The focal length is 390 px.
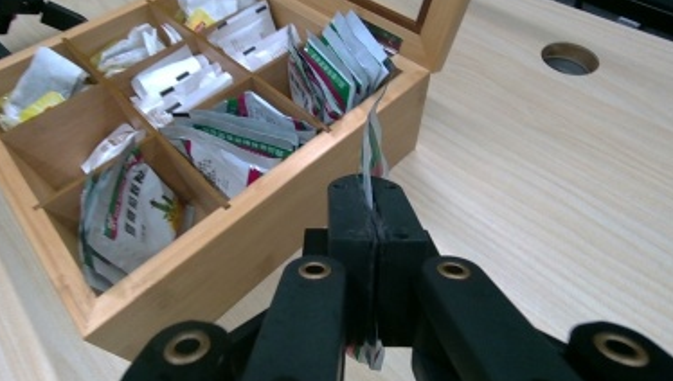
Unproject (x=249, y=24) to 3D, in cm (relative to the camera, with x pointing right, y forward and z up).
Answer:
(-6.7, 29.7, 12.9)

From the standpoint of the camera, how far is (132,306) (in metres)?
0.168

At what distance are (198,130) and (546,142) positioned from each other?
0.846ft

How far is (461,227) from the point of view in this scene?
0.267m

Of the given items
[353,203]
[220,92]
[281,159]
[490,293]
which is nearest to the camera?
[490,293]

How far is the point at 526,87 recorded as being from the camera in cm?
34.6

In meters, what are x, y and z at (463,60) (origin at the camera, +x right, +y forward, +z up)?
(0.120, 0.369, 0.123)

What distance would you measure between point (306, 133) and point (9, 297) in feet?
0.718

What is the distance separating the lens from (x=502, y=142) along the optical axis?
30.9cm

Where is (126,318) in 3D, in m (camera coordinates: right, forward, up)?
(-0.092, 0.170, -0.057)

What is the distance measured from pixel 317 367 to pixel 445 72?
1.149 feet

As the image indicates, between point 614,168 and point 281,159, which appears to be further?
point 614,168

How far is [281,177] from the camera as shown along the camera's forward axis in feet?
0.659

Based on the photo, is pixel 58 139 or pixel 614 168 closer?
pixel 58 139

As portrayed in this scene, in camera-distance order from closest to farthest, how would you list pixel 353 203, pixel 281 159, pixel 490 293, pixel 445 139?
pixel 490 293 < pixel 353 203 < pixel 281 159 < pixel 445 139

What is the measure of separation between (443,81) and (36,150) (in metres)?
0.316

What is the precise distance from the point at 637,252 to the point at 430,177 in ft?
0.451

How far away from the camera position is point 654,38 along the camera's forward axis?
1.250 feet

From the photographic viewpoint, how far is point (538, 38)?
38.5cm

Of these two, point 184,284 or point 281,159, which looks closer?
point 184,284

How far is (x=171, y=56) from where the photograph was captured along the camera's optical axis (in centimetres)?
27.2

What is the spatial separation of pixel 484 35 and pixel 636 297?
27.1cm

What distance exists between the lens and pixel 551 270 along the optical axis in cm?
24.8
